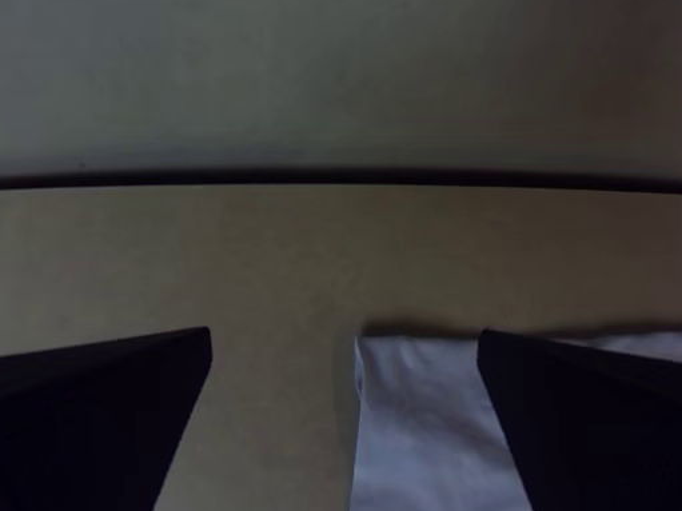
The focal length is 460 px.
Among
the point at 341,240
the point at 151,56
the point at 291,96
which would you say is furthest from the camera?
the point at 341,240

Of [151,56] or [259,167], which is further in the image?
[259,167]

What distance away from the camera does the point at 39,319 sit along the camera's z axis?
0.698ft

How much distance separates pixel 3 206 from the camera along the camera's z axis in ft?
0.764

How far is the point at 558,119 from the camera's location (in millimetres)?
220

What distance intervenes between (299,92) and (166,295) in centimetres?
11.9

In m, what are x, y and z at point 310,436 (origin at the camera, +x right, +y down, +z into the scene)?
(-0.014, 0.084, 0.202)

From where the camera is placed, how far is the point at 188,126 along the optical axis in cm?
22.3

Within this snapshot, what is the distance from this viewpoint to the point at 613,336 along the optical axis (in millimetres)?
230

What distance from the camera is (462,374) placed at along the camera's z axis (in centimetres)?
22.0

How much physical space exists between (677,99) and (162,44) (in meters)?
0.263

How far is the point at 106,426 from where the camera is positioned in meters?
0.062

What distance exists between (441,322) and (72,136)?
0.223 metres

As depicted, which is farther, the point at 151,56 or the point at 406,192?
the point at 406,192

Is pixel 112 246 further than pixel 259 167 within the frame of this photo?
No

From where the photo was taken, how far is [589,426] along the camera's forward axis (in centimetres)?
6.4

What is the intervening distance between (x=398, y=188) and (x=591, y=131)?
0.118 m

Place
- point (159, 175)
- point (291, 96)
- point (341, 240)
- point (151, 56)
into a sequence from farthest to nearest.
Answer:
point (159, 175), point (341, 240), point (291, 96), point (151, 56)

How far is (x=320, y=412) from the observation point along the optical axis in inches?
8.14

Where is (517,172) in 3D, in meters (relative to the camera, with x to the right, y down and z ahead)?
(0.109, -0.050, 0.270)

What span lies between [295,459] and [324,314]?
72 millimetres

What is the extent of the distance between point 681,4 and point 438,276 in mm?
180

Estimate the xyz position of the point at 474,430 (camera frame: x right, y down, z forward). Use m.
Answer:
(0.066, 0.088, 0.212)
